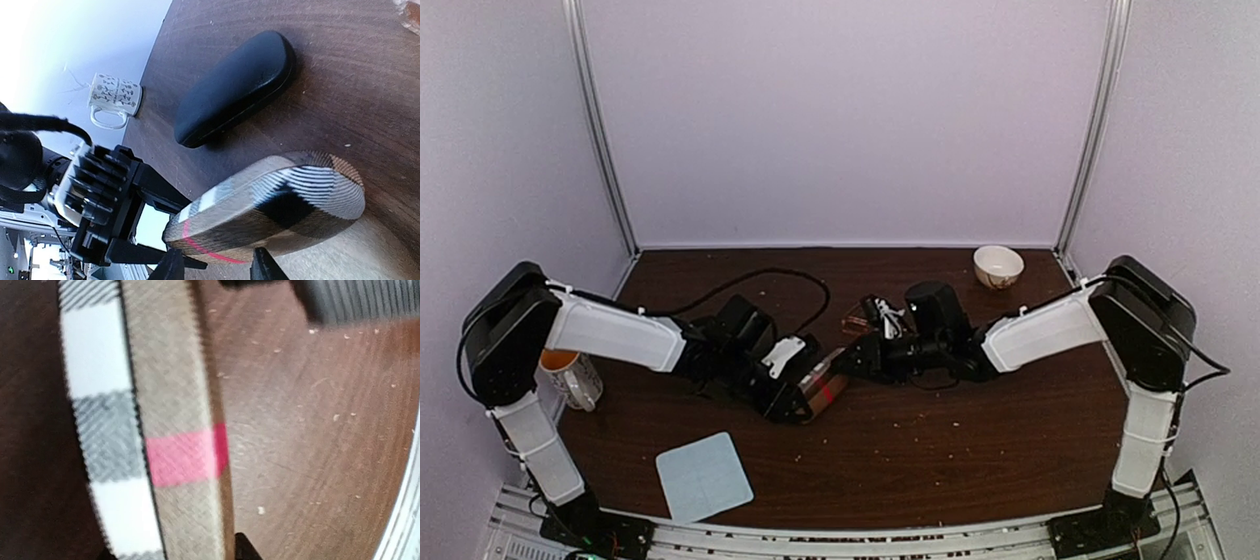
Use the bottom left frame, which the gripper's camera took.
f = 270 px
Q1. Distance, please: fingertips to the case located at (153, 406). Measure in cm.
A1. I'd put it at 7.1 cm.

